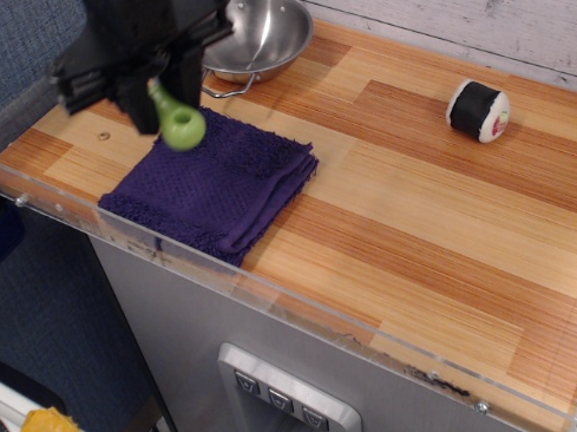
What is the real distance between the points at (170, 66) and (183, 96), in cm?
1.9
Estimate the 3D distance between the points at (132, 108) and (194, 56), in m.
0.04
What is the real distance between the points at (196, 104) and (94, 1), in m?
0.08
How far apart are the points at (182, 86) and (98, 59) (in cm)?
5.7
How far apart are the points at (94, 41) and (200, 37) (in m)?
0.06
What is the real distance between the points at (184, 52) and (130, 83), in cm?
3.3
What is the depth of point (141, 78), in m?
0.37
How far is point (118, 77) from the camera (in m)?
0.36
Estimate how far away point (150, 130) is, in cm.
39.8
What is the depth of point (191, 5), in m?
0.38
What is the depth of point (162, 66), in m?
0.38
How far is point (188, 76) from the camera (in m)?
0.39
